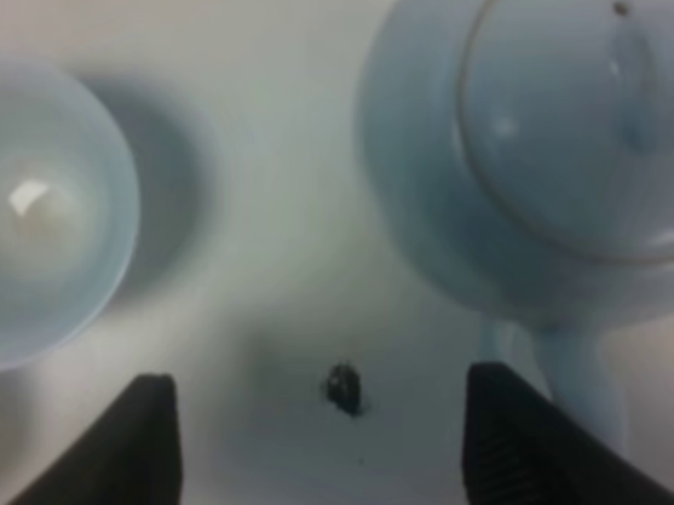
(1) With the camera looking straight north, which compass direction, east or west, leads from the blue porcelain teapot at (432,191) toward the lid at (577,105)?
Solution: east
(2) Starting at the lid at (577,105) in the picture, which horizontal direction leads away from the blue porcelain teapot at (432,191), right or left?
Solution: right
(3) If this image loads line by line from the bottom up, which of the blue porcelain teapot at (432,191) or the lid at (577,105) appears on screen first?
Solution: the blue porcelain teapot
